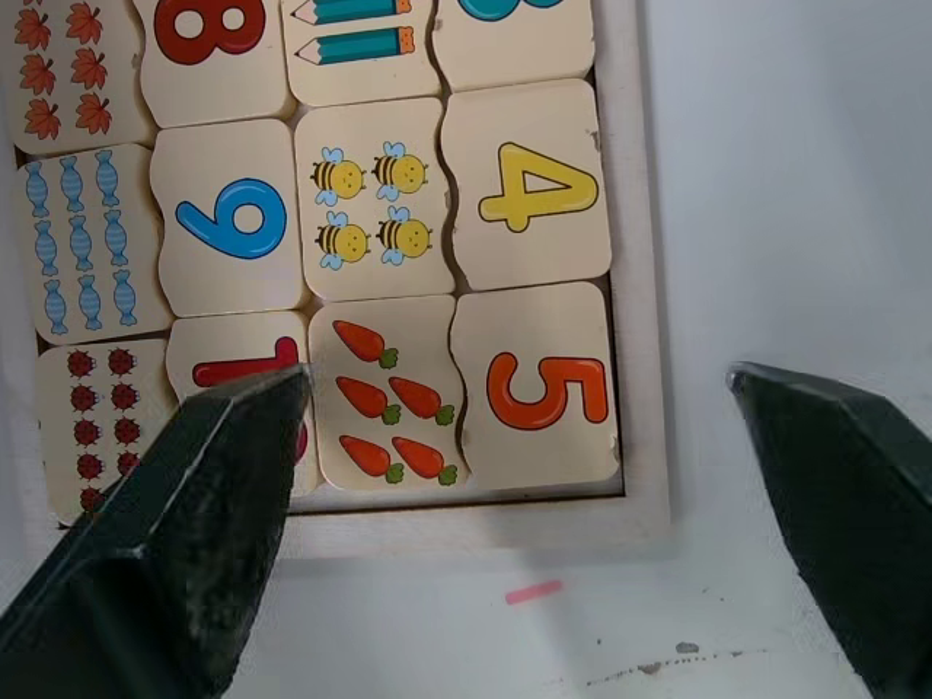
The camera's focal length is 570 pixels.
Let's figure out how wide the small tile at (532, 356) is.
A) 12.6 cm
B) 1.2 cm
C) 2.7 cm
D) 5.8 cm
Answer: C
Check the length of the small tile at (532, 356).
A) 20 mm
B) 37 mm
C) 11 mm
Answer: B
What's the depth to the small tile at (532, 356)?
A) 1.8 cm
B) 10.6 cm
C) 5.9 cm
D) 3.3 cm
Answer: B
